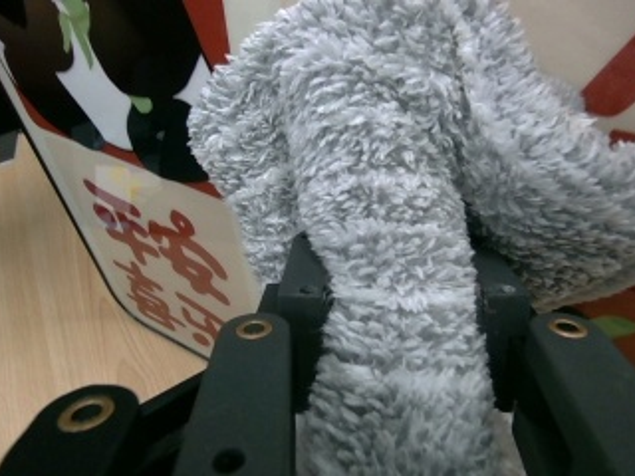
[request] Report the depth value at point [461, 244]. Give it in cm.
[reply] roughly 7.9 centimetres
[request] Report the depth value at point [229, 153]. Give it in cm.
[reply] roughly 10.1 centimetres
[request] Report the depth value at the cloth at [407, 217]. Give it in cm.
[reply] roughly 7.9 centimetres
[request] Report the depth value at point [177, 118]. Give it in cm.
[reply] roughly 16.2 centimetres
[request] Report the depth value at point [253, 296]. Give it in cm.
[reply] roughly 20.9 centimetres
